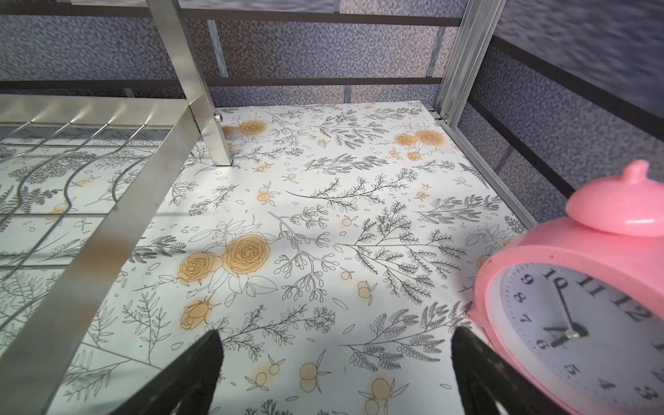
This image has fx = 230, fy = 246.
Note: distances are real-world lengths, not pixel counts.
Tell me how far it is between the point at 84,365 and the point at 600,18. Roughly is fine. 52 centimeters
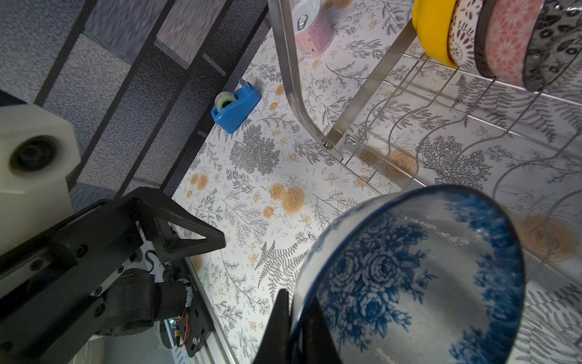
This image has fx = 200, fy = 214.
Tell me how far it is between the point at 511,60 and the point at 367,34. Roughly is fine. 26 centimeters
